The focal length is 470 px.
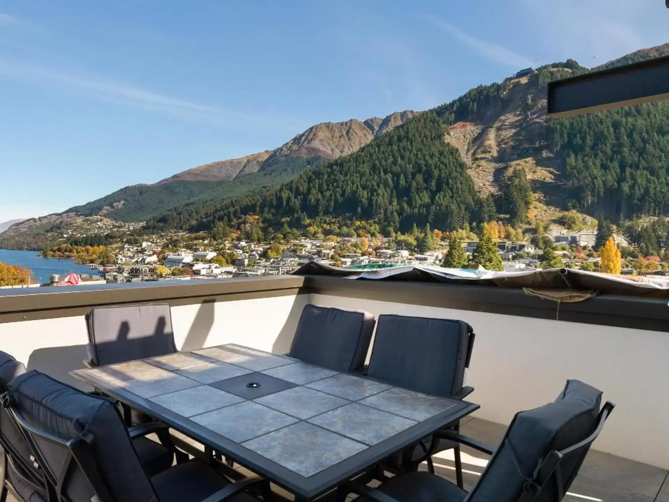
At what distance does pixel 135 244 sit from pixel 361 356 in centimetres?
643

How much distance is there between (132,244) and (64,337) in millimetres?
5141

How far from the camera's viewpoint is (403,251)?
10.4 meters

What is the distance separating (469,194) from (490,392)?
33.1 feet

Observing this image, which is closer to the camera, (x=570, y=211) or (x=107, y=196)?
(x=570, y=211)

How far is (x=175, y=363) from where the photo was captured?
2.65 metres

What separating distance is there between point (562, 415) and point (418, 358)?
1.39m

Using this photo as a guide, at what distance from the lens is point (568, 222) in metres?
11.7

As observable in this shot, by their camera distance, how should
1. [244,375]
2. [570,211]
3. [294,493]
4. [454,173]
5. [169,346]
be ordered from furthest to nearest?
[454,173], [570,211], [169,346], [244,375], [294,493]

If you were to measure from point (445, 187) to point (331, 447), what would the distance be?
12545mm

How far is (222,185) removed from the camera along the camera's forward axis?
1805 centimetres

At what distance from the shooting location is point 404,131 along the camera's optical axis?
52.0 feet

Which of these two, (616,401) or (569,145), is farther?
(569,145)

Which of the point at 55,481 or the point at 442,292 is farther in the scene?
the point at 442,292

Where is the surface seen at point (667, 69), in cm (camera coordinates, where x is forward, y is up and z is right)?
(287, 102, 184)

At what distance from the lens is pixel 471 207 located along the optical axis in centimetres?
1298

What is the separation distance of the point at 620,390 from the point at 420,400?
1908 mm

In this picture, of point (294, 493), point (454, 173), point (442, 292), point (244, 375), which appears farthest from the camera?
point (454, 173)

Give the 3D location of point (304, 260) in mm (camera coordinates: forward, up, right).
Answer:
(5386, -102, -363)

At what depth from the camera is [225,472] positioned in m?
1.98

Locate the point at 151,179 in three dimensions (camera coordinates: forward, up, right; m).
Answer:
(25.51, 4.05, -10.40)

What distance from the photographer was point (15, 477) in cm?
176

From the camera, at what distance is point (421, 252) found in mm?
10538
